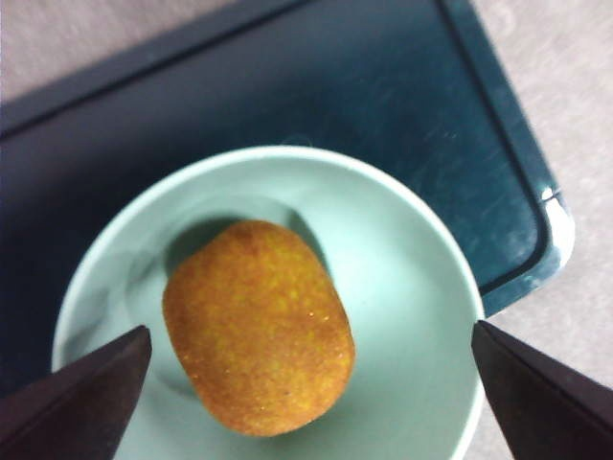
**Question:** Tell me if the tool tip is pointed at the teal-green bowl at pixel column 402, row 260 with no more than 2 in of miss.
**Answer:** Yes.

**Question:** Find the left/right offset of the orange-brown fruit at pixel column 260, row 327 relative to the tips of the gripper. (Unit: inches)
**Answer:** 0.7 in to the left, approximately.

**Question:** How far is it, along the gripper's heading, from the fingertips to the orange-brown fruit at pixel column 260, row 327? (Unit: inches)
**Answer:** 0.5 in from the fingertips.

